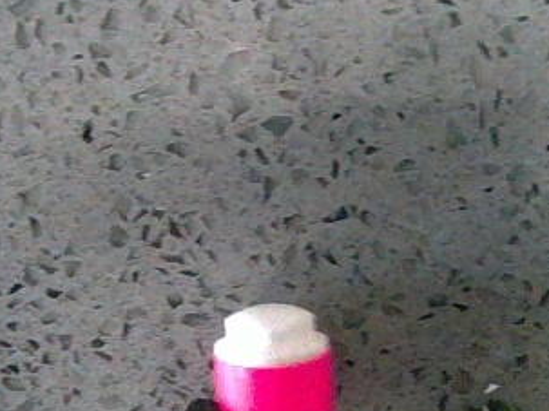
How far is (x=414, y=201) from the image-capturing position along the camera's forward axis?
103 millimetres

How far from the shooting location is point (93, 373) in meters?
0.11

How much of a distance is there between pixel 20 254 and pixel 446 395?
2.63 inches

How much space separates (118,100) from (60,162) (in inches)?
0.50

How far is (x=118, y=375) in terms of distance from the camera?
4.22 inches

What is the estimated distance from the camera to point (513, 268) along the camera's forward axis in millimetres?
103

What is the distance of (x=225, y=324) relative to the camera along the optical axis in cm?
9.8

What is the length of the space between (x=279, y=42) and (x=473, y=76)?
2.7 centimetres

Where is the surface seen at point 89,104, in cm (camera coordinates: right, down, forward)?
(-2.7, -1.4, 10.5)

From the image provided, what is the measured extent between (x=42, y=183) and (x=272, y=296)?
0.04 metres

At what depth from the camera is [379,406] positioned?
0.343ft

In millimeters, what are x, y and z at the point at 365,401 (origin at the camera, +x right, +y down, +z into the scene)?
(13, 29, 105)

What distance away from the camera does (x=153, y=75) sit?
0.10 meters

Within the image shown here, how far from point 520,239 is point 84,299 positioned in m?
0.06

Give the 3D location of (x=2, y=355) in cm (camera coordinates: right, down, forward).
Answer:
(-4.2, 2.3, 10.9)

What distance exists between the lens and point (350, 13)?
0.332ft

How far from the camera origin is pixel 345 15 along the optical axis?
0.332 ft

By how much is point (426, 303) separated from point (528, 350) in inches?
0.64
